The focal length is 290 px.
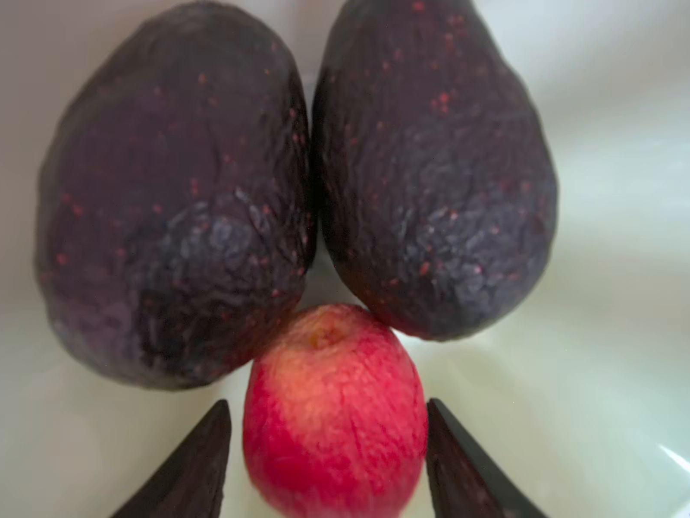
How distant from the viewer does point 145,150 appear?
0.05 metres

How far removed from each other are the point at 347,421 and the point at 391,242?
0.135 ft

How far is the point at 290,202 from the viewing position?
61 millimetres

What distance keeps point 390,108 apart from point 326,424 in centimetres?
6.7

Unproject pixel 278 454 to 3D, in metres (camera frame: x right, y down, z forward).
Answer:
(-0.016, 0.044, 0.069)

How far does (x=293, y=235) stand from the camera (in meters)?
0.06

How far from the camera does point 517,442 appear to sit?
10.2 centimetres

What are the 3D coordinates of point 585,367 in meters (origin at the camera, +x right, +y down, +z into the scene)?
(0.077, 0.033, 0.101)

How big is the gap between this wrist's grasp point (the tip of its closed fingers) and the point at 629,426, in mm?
93

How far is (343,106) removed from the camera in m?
0.06

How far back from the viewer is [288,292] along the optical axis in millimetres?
67

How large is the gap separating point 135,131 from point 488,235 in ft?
0.22

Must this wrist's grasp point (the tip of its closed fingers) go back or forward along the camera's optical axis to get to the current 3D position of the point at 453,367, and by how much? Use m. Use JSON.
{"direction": "forward", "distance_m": 0.024}

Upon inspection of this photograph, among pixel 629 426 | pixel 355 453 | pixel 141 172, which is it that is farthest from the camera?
pixel 629 426

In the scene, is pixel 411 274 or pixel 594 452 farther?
pixel 594 452

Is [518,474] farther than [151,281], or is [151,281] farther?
[518,474]

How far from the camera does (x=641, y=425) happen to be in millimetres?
94

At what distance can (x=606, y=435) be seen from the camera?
97mm

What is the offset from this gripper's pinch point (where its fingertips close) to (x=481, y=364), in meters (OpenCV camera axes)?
(0.060, -0.012, 0.022)

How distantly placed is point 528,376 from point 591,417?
0.02 metres

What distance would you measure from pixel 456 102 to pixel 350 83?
21 mm

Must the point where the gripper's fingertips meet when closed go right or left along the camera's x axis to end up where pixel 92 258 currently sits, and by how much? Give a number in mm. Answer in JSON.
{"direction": "left", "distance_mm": 36}

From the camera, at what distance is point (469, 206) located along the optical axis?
0.06 m

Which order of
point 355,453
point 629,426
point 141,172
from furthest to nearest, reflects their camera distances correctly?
point 629,426
point 355,453
point 141,172

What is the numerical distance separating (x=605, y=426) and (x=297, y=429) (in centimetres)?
9.6

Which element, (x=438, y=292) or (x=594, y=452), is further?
(x=594, y=452)

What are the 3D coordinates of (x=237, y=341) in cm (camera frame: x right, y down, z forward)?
(-2.3, 1.7, 6.1)
